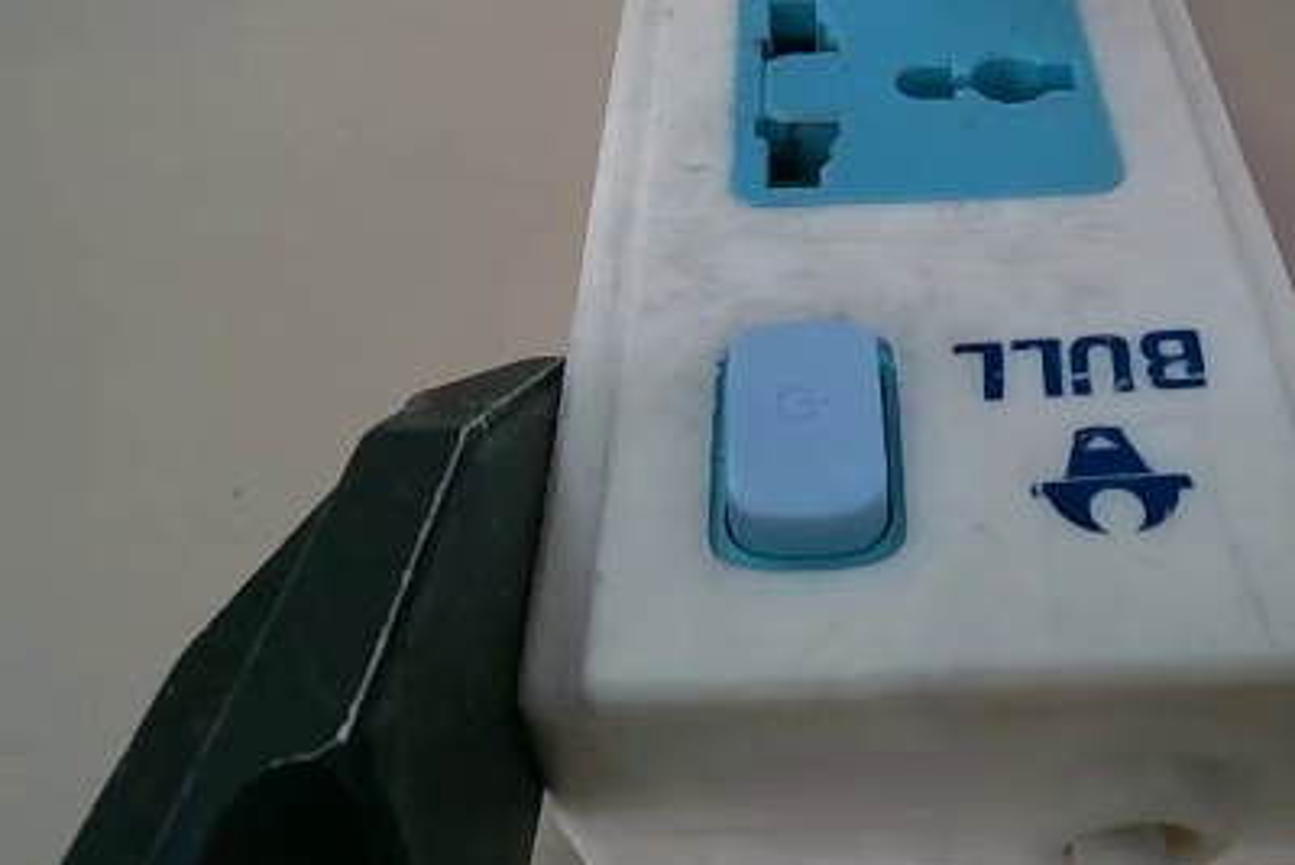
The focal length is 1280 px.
With a single light equally far from each, which of the power strip @ column 966, row 545 or the blue switch @ column 807, row 432 would shade a tinier patch of the surface behind it? Answer in JSON. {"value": "the blue switch"}
Would recording the width of the blue switch @ column 807, row 432 in place of the width of the power strip @ column 966, row 545 underestimate or overestimate the true width of the power strip @ column 966, row 545? Answer in JSON. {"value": "underestimate"}
If the gripper is at the image centre, which way, left or right, must it move in the image to get away from the power strip @ column 966, row 545? Answer in JSON. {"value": "left"}
